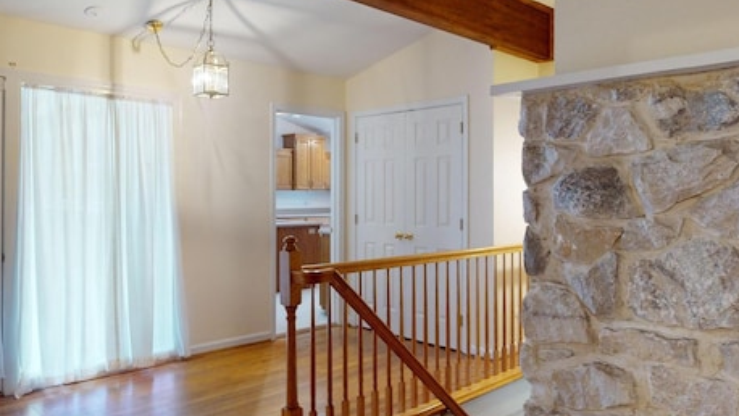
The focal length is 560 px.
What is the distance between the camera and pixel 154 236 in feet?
13.4

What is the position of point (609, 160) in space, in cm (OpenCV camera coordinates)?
(70, -14, 168)

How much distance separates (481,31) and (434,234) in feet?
5.67

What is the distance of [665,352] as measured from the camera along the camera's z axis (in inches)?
62.6

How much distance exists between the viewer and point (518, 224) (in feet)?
15.2

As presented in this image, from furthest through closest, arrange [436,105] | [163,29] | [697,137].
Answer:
[436,105]
[163,29]
[697,137]

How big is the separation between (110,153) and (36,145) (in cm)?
47

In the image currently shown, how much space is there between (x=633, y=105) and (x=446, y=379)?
7.78 feet

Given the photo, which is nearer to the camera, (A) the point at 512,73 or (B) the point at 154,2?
(B) the point at 154,2

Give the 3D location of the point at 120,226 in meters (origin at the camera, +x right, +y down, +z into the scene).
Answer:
(-1.77, 0.13, 3.89)

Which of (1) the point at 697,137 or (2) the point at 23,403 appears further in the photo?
(2) the point at 23,403

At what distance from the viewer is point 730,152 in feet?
4.85

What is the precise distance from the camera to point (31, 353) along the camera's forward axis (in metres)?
3.53

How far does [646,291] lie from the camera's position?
162cm

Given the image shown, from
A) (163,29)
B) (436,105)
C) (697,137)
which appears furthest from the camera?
(436,105)

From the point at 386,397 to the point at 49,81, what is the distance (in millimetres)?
2973

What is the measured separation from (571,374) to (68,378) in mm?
3306

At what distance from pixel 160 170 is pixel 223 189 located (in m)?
0.59

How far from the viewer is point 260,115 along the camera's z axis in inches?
188

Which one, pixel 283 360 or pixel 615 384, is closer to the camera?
pixel 615 384

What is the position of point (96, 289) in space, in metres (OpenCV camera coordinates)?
(-1.90, 0.56, 3.80)

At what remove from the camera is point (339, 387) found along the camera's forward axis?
373cm

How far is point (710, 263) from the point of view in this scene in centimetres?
152
